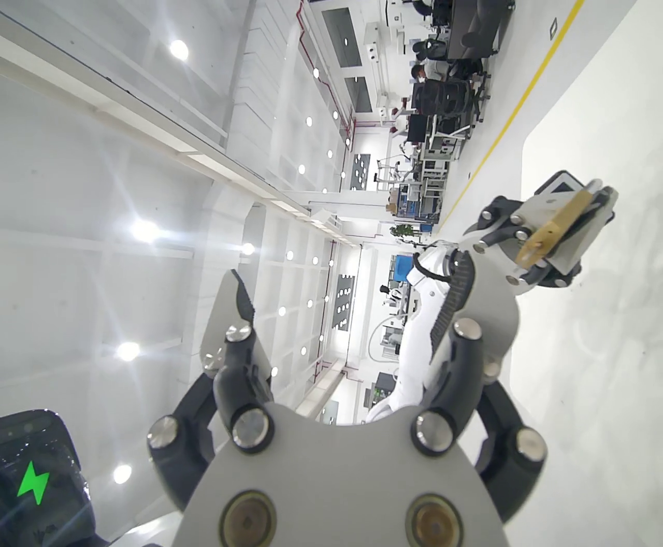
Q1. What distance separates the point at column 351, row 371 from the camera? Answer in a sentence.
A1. The point at column 351, row 371 sits 6.99 m from the camera.

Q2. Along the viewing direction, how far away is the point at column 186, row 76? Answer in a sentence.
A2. The point at column 186, row 76 appears at a camera distance of 3.43 m.

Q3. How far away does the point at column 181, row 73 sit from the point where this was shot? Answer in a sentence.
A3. Measured from the camera, the point at column 181, row 73 is 3.35 m away.

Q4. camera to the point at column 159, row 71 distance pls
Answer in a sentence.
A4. The point at column 159, row 71 has a depth from the camera of 3.08 m.

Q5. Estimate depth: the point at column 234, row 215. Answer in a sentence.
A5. The range from the camera to the point at column 234, row 215 is 3.99 m.

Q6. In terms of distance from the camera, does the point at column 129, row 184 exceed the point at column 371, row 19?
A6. No.

